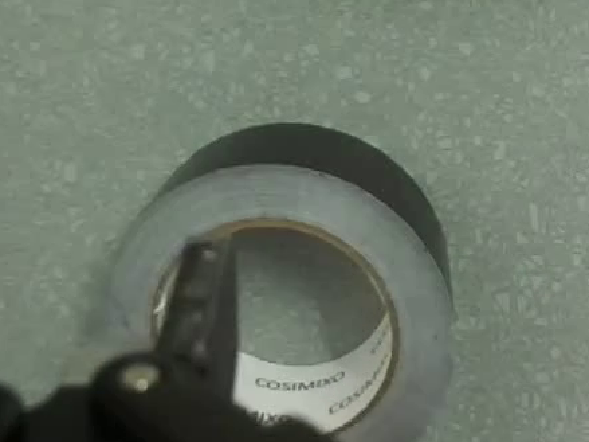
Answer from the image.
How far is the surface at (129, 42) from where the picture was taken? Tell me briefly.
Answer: About 34.7 cm.
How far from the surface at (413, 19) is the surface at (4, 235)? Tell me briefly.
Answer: Around 17.6 cm, point to point.
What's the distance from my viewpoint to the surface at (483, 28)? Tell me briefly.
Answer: Close to 33.1 cm.
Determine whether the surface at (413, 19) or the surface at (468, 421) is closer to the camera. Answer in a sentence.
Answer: That's the surface at (413, 19).
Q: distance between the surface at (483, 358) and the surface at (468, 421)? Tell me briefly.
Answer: Straight line: 2.8 cm.
